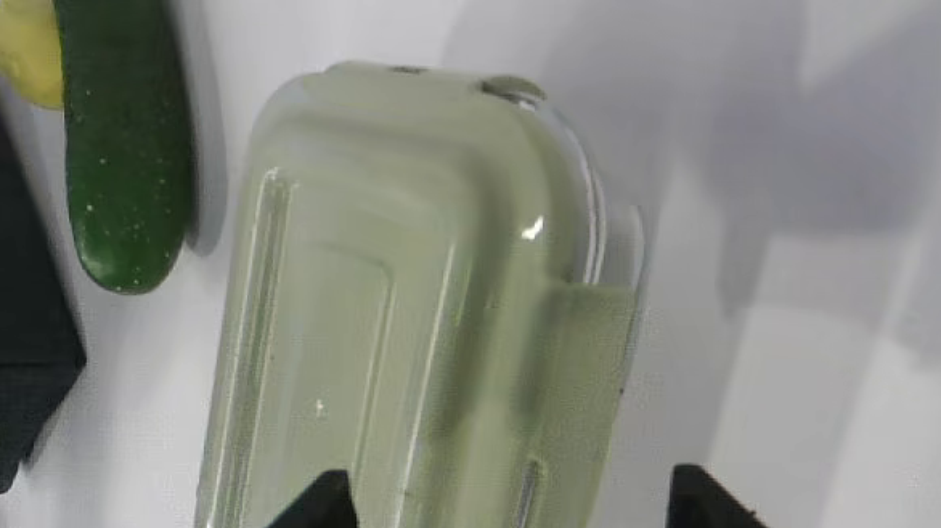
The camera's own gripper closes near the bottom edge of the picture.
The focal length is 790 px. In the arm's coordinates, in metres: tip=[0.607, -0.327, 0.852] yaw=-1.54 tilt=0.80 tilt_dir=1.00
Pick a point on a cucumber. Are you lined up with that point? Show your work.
Cucumber: at (126, 145)
Going straight down, the gripper lands at: (708, 464)
Gap right in the picture ~ -0.214 m
Gap up in the picture ~ 0.101 m
Picture right, in the arm's axes = (cos(yaw), sin(yaw)) = (cos(-1.54), sin(-1.54)) = (0.031, -1.000)
Picture up, in the arm's axes = (-sin(yaw), cos(yaw)) = (1.000, 0.031)
Move = gap right * picture right + gap up * picture up = -0.214 * (0.031, -1.000) + 0.101 * (1.000, 0.031) = (0.094, 0.217) m
New position = tip + move = (0.607, -0.327) + (0.094, 0.217) = (0.701, -0.110) m
Distance to move = sqrt(0.094**2 + 0.217**2) = 0.236 m
Lined up (within 0.02 m)? 0.236 >= 0.02, so no
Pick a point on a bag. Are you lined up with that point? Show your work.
Bag: at (28, 355)
Going straight down, the gripper lands at: (708, 464)
Gap right in the picture ~ -0.328 m
Gap up in the picture ~ 0.023 m
Picture right, in the arm's axes = (cos(yaw), sin(yaw)) = (cos(-1.54), sin(-1.54)) = (0.031, -1.000)
Picture up, in the arm's axes = (-sin(yaw), cos(yaw)) = (1.000, 0.031)
Move = gap right * picture right + gap up * picture up = -0.328 * (0.031, -1.000) + 0.023 * (1.000, 0.031) = (0.013, 0.329) m
New position = tip + move = (0.607, -0.327) + (0.013, 0.329) = (0.620, 0.002) m
Distance to move = sqrt(0.013**2 + 0.329**2) = 0.329 m
Lined up (within 0.02 m)? 0.329 >= 0.02, so no
